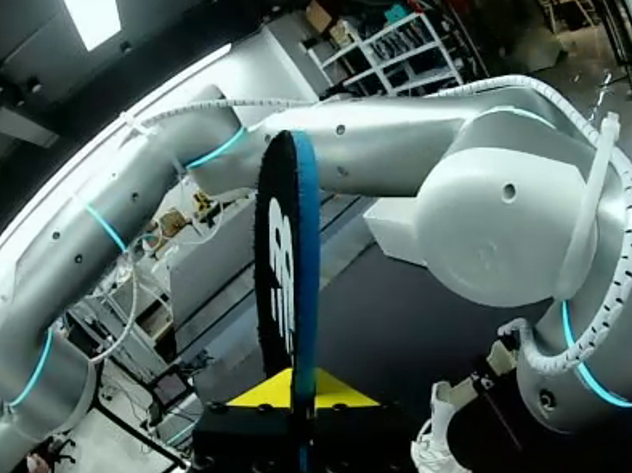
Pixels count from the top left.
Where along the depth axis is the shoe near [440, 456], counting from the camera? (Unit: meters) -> The shoe near [440, 456] sits 0.321 m from the camera.
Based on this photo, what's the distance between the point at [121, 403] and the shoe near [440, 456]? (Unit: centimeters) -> A straight line from the point at [121, 403] to the shoe near [440, 456] would be 376.2 cm long.
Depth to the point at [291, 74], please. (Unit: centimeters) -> The point at [291, 74] sits 472.6 cm from the camera.
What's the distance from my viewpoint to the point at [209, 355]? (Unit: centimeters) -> The distance from the camera to the point at [209, 355] is 123.3 cm.
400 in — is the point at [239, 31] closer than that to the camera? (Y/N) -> Y
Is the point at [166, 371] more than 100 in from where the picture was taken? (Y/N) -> N
